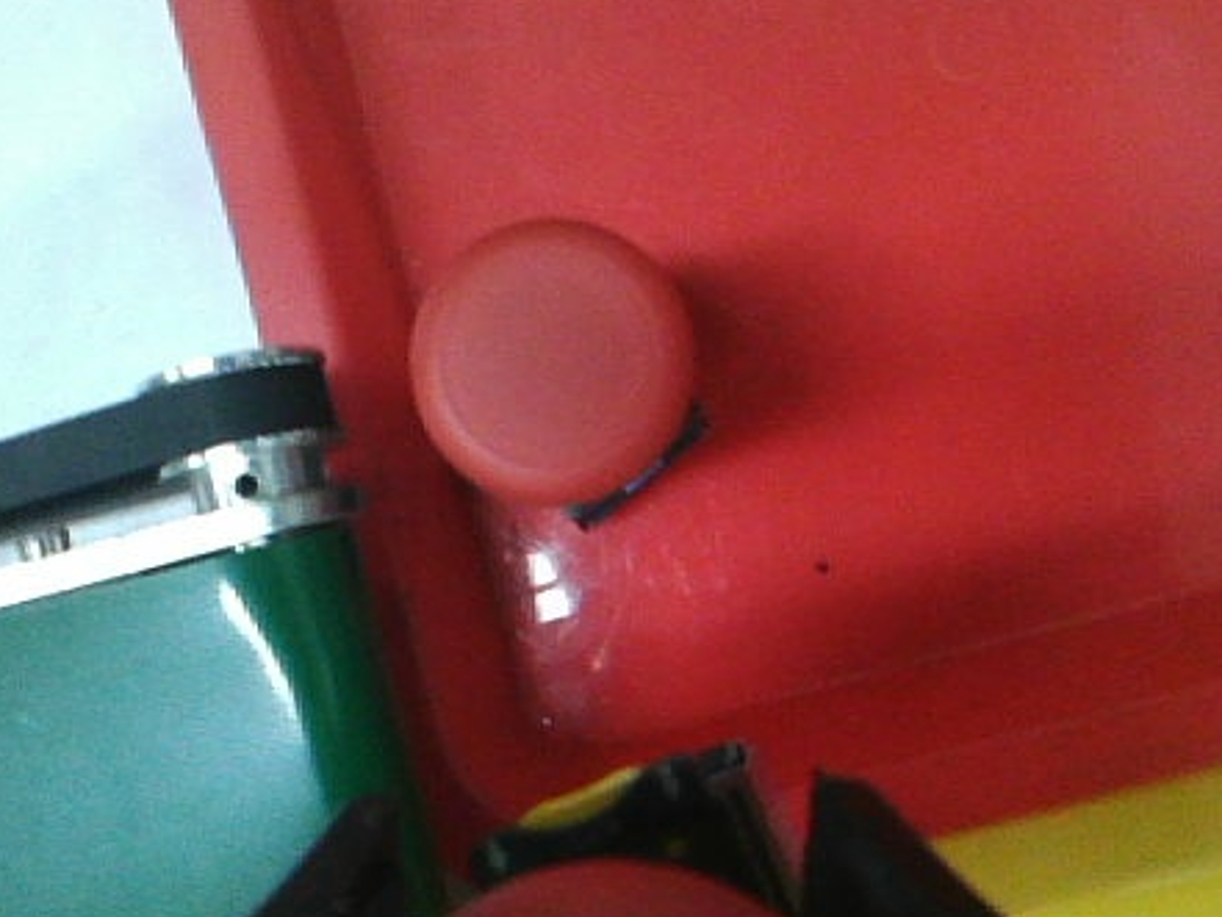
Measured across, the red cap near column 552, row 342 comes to four centimetres.
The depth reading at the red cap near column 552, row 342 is eighteen centimetres.
